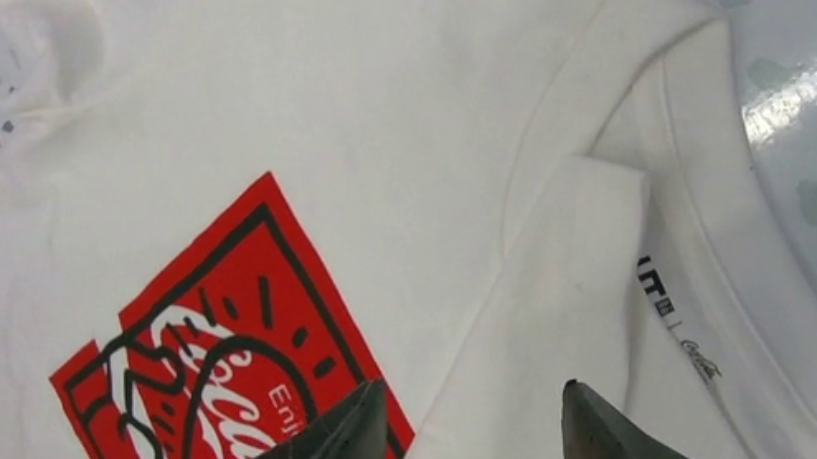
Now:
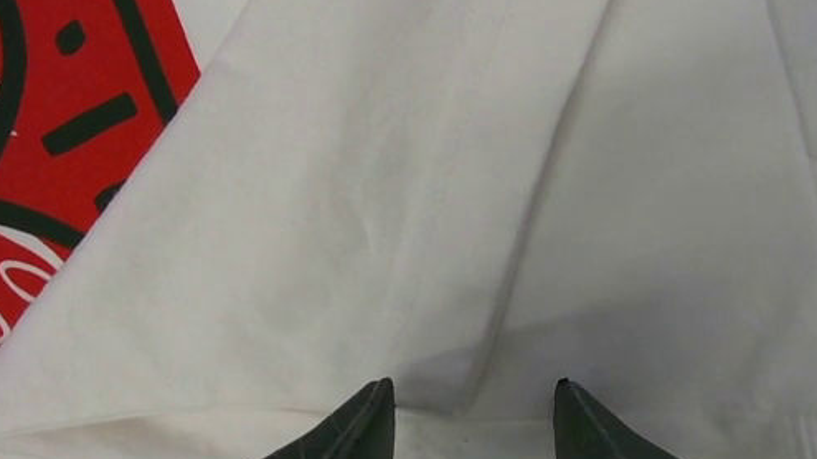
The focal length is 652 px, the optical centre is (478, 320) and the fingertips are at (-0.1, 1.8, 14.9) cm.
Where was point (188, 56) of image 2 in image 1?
[405, 422]
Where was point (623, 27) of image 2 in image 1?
[636, 409]
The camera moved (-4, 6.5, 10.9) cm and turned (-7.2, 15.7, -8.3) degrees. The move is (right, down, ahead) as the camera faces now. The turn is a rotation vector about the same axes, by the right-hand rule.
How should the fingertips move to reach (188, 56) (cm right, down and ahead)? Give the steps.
In image 1: (405, 422)
Lens distortion: small
With the camera's turn undone = (405, 422) rotated by (7.2, -15.7, 8.3) degrees = (206, 318)
Disparity in y = 318 − 56 = 262 px
Pixels from centre = 318 − 320 = -2 px
Depth = (focal length × move down − pixels from centre × move ahead) ÷ disparity = (652 × 6.5 − (-2) × 10.9) ÷ 262 = (4238 − (-21.8)) ÷ 262 = 4259.8 ÷ 262 = 16.3 cm
Right of the camera = (x − centre x) × depth ÷ focal length = (188 − 478) × 16.3 ÷ 652 = -7.2 cm
Down from the camera = (y − centre y) × depth ÷ focal length = (56 − 320) × 16.3 ÷ 652 = -6.6 cm
Offset = (right, down, depth) − fingertips = (-7.2, -6.6, 16.3) − (-0.1, 1.8, 14.9) = (-7.1, -8.4, 1.4) cm
Between the fingers? no
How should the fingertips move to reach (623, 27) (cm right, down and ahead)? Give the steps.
In image 1: (636, 409)
Lens distortion: small
With the camera's turn undone = (636, 409) rotated by (7.2, -15.7, 8.3) degrees = (446, 333)
Disparity in y = 333 − 27 = 306 px
Pixels from centre = 333 − 320 = 13 px
Depth = (focal length × move down − pixels from centre × move ahead) ÷ disparity = (652 × 6.5 − 13 × 10.9) ÷ 306 = (4238 − 141.7) ÷ 306 = 4096.3 ÷ 306 = 13.4 cm
Right of the camera = (x − centre x) × depth ÷ focal length = (623 − 478) × 13.4 ÷ 652 = 3.0 cm
Down from the camera = (y − centre y) × depth ÷ focal length = (27 − 320) × 13.4 ÷ 652 = -6.0 cm
Offset = (right, down, depth) − fingertips = (3.0, -6.0, 13.4) − (-0.1, 1.8, 14.9) = (3.1, -7.8, -1.5) cm
Between the fingers? no
